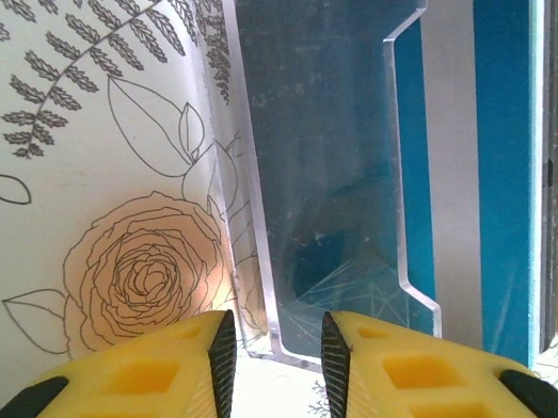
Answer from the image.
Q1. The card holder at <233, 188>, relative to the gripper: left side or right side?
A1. Horizontally, the card holder at <233, 188> is offset from the gripper to the left.

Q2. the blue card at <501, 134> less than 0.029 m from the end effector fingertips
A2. No

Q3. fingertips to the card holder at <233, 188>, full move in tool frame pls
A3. Using the gripper's own axes, the move from the fingertips to the card holder at <233, 188> is 0.012 m to the left, 0.024 m up and 0.022 m forward.

